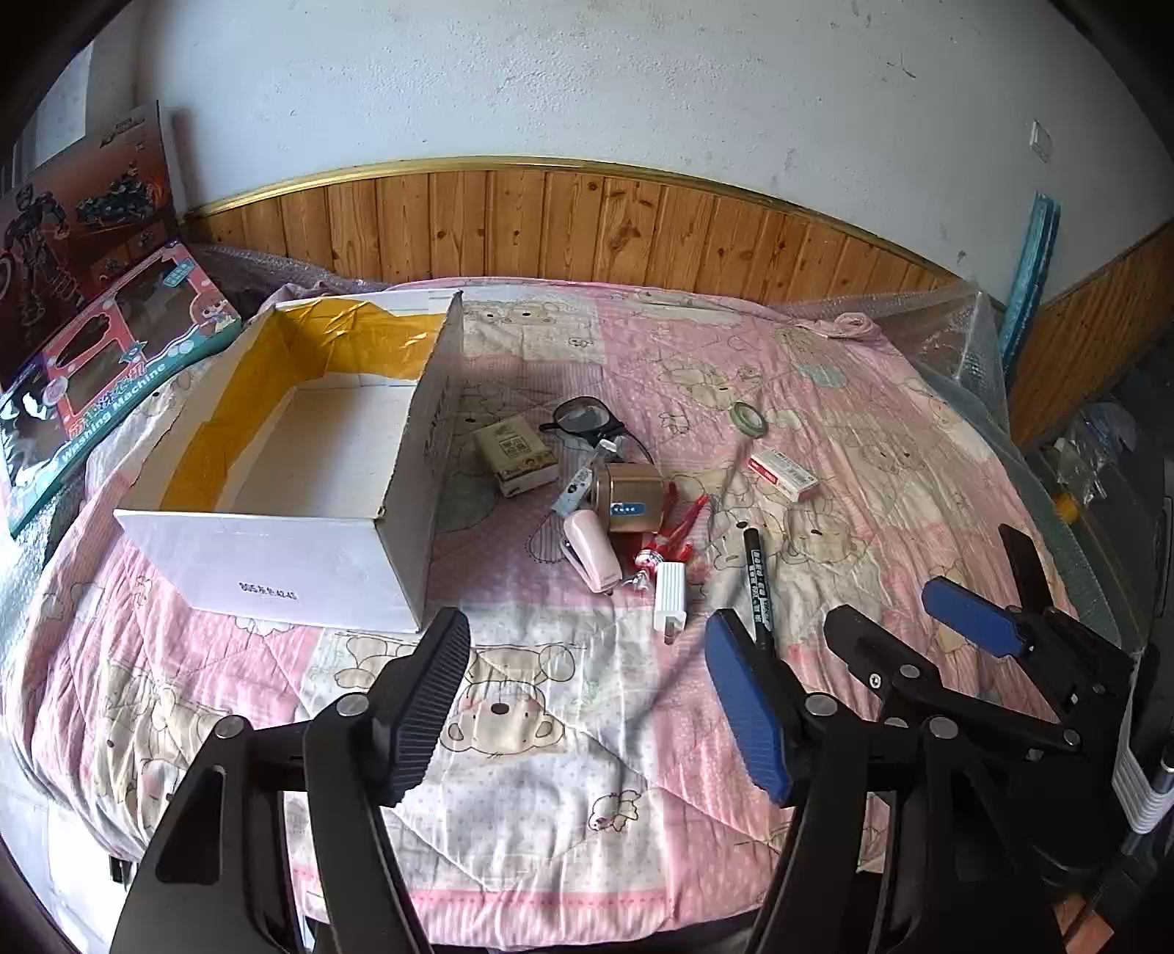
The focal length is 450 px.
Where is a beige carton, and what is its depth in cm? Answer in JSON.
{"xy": [513, 452], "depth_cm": 39.4}
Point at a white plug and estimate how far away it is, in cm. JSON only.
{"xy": [670, 591], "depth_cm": 31.2}
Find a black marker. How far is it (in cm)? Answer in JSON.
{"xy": [756, 579], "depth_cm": 34.3}
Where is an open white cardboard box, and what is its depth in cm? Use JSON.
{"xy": [293, 565], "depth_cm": 22.8}
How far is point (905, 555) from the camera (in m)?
0.386
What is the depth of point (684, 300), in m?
0.727
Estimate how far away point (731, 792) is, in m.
0.235
